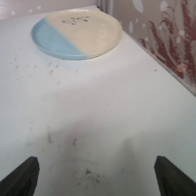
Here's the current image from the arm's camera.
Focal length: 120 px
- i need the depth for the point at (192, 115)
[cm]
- 17.9 centimetres
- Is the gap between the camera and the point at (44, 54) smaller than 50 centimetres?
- Yes
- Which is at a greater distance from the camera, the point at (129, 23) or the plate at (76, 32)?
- The point at (129, 23)
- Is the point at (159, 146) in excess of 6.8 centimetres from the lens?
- Yes
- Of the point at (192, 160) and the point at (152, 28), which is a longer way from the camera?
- The point at (152, 28)
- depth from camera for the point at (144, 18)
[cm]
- 31.7 centimetres
